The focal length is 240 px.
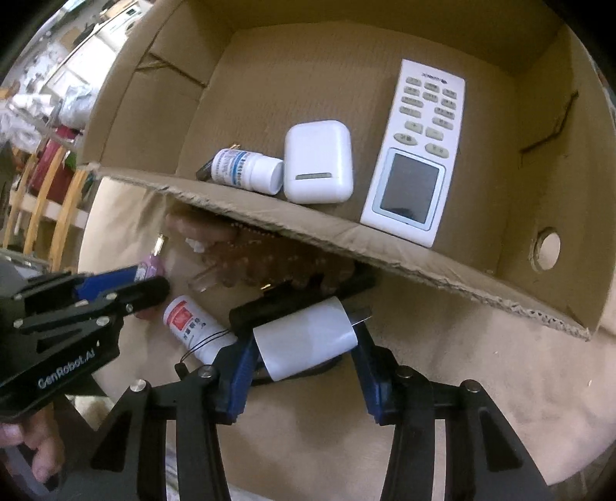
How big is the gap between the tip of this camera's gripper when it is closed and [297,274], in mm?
33

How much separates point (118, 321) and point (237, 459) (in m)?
0.12

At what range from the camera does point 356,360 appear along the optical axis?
9.9 centimetres

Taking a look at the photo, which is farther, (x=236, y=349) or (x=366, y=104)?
(x=366, y=104)

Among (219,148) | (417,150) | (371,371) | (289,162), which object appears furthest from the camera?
(219,148)

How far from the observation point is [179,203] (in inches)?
6.40

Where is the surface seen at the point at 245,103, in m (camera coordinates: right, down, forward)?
(-0.049, -0.131, 0.153)

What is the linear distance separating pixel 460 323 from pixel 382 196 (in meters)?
0.09

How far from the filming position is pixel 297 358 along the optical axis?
94mm

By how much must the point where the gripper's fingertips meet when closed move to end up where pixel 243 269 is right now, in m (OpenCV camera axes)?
(-0.037, -0.035, 0.003)

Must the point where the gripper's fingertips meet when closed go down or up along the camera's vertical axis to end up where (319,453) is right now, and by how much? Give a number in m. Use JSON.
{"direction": "down", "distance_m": 0.081}

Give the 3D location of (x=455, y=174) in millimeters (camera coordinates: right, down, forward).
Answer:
(93, -58, 119)

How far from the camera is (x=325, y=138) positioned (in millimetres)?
125

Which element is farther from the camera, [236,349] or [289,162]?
[289,162]

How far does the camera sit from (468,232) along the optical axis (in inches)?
4.73

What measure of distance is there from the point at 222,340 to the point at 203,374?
0.05 meters

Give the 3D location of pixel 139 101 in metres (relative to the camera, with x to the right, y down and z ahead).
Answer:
(-0.125, -0.125, 0.111)

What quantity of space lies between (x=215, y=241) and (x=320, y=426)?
0.434 feet

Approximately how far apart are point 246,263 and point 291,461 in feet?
0.44

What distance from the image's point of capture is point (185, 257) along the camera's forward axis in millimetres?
154

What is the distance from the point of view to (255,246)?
13.8 centimetres

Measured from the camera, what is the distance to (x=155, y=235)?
0.539 ft

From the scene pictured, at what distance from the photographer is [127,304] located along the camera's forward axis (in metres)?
0.10

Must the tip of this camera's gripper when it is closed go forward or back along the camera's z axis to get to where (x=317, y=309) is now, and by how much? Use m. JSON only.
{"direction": "back", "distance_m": 0.026}

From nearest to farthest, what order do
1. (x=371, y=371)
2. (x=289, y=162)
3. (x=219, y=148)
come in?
(x=371, y=371) → (x=289, y=162) → (x=219, y=148)

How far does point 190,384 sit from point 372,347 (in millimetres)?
73

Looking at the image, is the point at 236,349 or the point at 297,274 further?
the point at 297,274
